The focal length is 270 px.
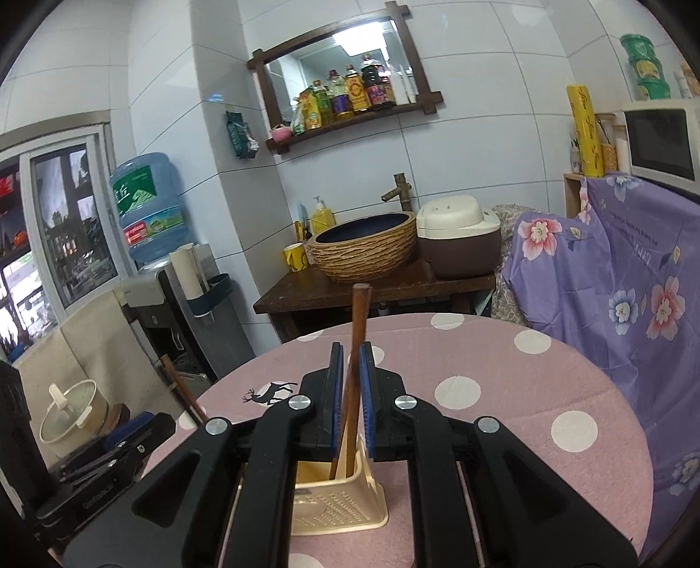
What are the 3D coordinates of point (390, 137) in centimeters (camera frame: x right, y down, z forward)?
(16.6, -59.5, 98.4)

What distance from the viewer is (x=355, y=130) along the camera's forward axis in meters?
1.005

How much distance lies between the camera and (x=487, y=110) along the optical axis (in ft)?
2.700

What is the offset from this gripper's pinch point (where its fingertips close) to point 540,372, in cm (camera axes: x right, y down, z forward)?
(29.6, 10.4, 19.6)

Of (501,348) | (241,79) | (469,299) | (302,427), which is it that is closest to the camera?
(302,427)

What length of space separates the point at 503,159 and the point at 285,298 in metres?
1.021

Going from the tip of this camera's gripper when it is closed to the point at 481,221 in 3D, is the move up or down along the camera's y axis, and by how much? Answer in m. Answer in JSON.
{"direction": "up", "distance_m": 0.191}

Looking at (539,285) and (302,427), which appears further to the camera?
(539,285)

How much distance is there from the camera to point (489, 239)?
0.607 m

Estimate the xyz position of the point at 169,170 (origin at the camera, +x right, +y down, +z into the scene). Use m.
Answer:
(-0.691, -0.428, 0.792)

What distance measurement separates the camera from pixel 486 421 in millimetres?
63

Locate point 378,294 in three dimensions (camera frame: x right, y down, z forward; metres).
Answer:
(0.079, 0.036, 0.762)

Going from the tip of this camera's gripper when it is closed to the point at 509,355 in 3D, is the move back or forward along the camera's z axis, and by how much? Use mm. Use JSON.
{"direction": "forward", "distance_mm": 256}

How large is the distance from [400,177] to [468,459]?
3.381ft

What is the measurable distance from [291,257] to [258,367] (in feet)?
2.106

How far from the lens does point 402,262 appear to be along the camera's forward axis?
83.7 cm

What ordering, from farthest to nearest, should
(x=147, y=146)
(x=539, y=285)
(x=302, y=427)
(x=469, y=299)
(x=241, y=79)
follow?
(x=241, y=79) > (x=147, y=146) > (x=469, y=299) > (x=539, y=285) > (x=302, y=427)

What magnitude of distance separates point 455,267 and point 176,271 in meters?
0.841

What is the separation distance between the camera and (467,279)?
68.0 centimetres

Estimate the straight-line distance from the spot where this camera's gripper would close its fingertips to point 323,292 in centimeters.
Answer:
72.7

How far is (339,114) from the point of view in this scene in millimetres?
914

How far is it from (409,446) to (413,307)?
2.597 feet

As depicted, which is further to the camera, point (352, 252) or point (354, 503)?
point (352, 252)

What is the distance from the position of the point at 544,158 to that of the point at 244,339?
4.976 feet

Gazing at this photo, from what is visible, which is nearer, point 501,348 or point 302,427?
point 302,427

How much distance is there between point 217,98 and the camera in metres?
0.769

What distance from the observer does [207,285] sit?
31.81 inches
